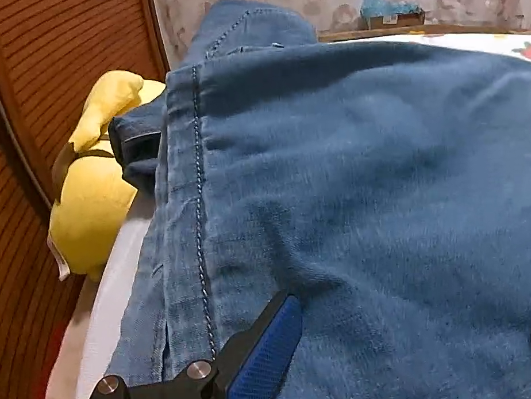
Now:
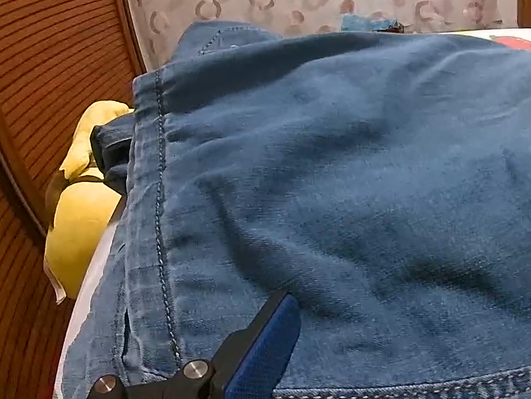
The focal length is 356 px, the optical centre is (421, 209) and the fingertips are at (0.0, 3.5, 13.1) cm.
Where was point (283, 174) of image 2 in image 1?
[343, 203]
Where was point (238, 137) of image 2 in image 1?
[285, 153]
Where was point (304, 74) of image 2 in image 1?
[354, 86]
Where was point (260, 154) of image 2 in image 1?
[317, 179]
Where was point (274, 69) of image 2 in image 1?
[322, 77]
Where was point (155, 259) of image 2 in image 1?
[198, 290]
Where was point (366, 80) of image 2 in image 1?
[421, 101]
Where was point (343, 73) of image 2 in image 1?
[395, 89]
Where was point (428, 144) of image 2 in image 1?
[481, 176]
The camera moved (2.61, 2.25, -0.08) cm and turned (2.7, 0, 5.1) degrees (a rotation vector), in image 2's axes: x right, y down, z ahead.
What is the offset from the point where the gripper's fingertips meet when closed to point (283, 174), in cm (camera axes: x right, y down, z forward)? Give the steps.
Match in image 1: (343, 203)
Lens distortion: too large to triangulate
Estimated depth ≈ 14.5 cm
Right of the camera ≈ -6.0 cm
Down from the camera ≈ -1.5 cm
Offset = (right, down, depth) - fingertips = (-6.0, -1.5, 14.5) - (0.0, 3.5, 13.1) = (-6.0, -5.0, 1.4) cm
Between the fingers? no
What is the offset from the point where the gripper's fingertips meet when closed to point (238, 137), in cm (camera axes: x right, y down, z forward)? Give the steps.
Match in image 1: (285, 153)
Lens distortion: too large to triangulate
Estimated depth ≈ 15.1 cm
Right of the camera ≈ -8.7 cm
Down from the camera ≈ -3.4 cm
Offset = (right, down, depth) - fingertips = (-8.7, -3.4, 15.1) - (0.0, 3.5, 13.1) = (-8.7, -6.9, 2.0) cm
Between the fingers? no
